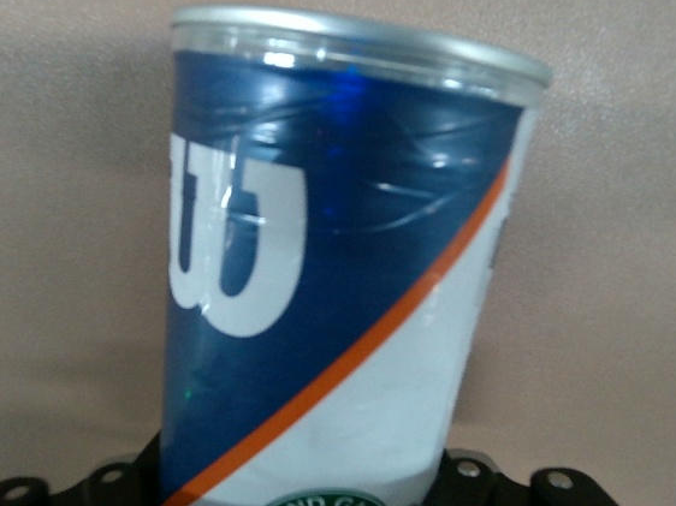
measured depth of the spot at pixel (179, 136) - 3.3 inches
the spot at pixel (280, 355) distance from lens - 3.3 inches
depth of the spot at pixel (199, 67) - 3.1 inches
sensor-to-spot at pixel (126, 186) distance - 5.7 inches
the spot at pixel (282, 406) distance from lens - 3.4 inches
depth reading for the spot at pixel (116, 142) - 5.5 inches
